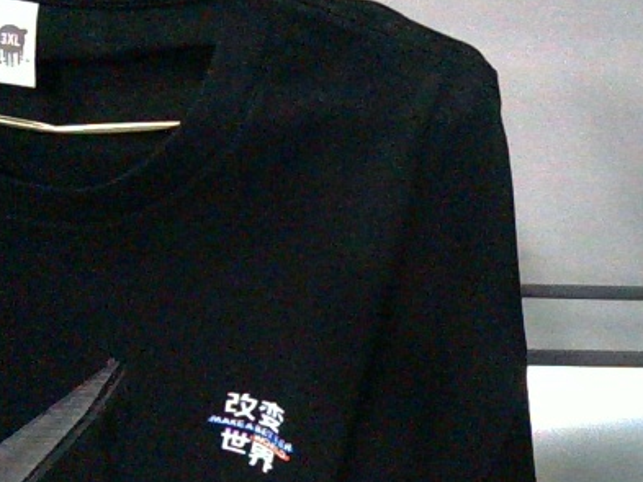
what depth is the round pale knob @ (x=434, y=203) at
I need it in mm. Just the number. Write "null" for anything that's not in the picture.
null

depth of the spot at pixel (x=432, y=322)
I need it in mm. Just the number.
308

Locate the black T-shirt with one point. Write "null" for anything that's not in the picture.
(x=298, y=245)

How far is the spot at pixel (x=350, y=410) to the spot at pixel (x=347, y=371)? I need it in mm. Just the number.
23

